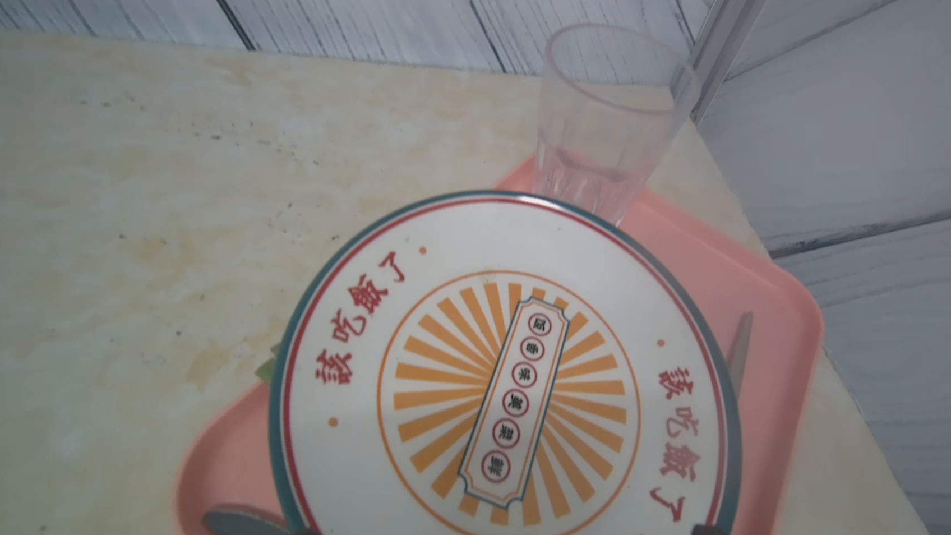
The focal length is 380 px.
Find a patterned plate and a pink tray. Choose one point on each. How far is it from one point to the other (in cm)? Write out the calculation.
Patterned plate: pixel (508, 451), depth ≈ 16.6 cm
Pink tray: pixel (224, 476), depth ≈ 15.6 cm
Difference in the image plane ≈ 11.8 cm
Depth difference = 16.6 - 15.6 = 1.0 cm
Distance = sqrt(difference in the image plane^2 + depth difference^2) = sqrt(11.8^2 + 1.0^2) = 11.8 cm
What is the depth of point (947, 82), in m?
0.230
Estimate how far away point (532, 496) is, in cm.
15.8
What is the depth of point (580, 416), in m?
0.178
